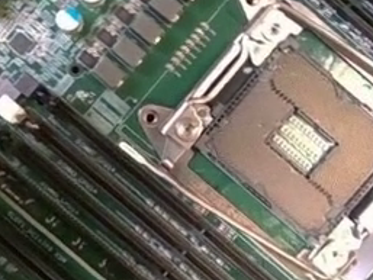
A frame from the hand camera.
The z-distance from the camera to the processor socket seen at (303, 143) is 206 millimeters.
A grasp on the processor socket seen at (303, 143) requires a jaw opening of about 58 millimeters.
